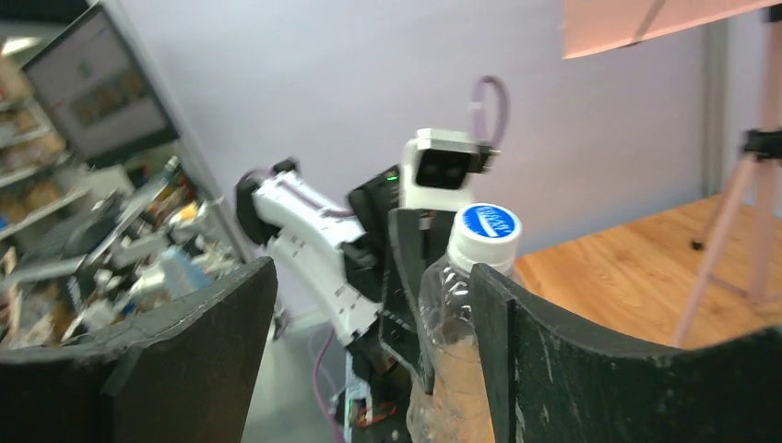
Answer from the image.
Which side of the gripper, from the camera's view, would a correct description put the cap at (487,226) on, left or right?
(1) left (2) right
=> 2
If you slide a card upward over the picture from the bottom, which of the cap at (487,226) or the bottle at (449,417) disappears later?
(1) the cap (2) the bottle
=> 1
